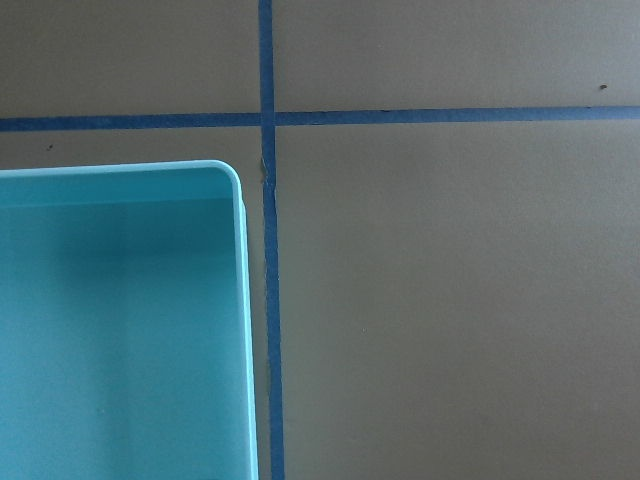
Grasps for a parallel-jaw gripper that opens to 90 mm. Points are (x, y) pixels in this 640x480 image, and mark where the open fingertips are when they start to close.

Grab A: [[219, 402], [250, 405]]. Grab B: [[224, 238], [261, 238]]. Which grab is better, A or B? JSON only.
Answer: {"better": "B", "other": "misses"}

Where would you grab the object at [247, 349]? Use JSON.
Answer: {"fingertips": [[228, 301], [259, 303]]}

